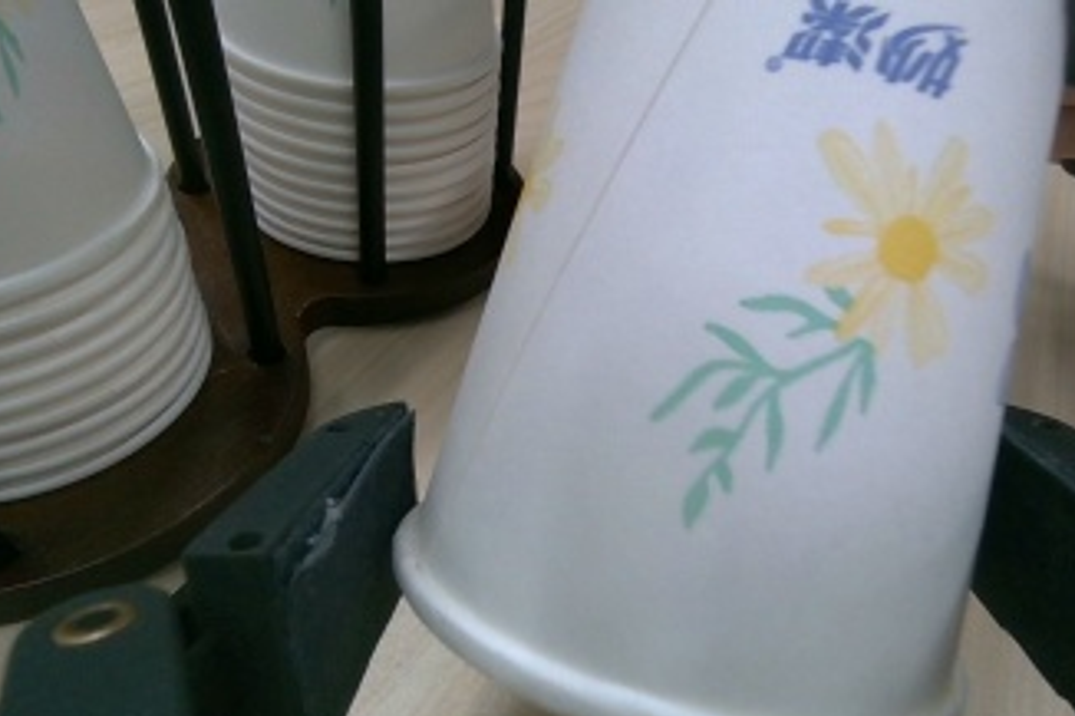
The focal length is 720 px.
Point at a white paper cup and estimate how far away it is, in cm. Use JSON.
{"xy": [687, 536], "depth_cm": 6.5}
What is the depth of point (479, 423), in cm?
7.5
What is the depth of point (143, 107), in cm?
25.5
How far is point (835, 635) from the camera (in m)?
0.067
